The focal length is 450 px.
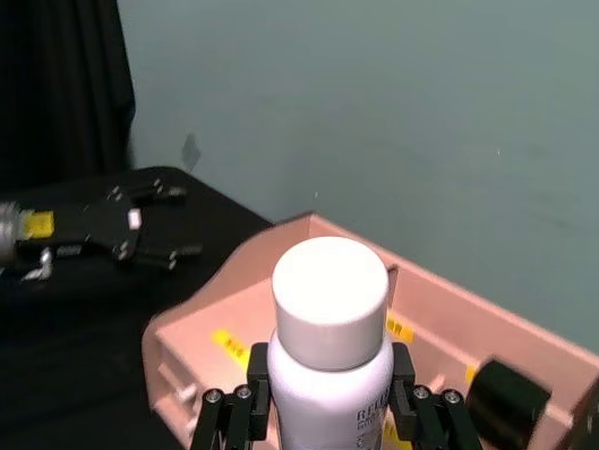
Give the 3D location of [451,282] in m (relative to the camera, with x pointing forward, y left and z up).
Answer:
(0.514, -0.176, -0.067)

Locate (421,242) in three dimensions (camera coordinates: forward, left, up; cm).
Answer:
(53.0, -14.6, -2.0)

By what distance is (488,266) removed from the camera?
47.5 centimetres

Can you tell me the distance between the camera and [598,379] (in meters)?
0.26

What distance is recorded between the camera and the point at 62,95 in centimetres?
92.2

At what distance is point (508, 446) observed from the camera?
24.4cm

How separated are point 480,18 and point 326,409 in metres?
0.41

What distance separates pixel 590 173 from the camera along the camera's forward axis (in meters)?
0.38

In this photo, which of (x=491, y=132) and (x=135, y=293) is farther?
(x=135, y=293)

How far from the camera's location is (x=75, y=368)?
0.42 meters

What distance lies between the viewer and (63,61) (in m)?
0.90

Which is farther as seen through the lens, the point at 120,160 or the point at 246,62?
the point at 120,160

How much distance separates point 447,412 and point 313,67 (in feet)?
1.70

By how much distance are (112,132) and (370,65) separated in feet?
2.25

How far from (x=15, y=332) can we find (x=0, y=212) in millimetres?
162

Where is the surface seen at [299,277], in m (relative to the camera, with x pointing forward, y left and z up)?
(0.127, 0.000, -0.015)

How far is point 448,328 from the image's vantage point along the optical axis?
1.174ft

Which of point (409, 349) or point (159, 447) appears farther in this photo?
point (159, 447)

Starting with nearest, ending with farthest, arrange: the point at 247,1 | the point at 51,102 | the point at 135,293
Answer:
the point at 135,293, the point at 247,1, the point at 51,102

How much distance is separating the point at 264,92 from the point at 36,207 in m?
0.41

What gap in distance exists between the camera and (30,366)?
1.394 feet

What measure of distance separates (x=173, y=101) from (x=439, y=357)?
734 millimetres

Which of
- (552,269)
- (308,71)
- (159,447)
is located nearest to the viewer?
(159,447)
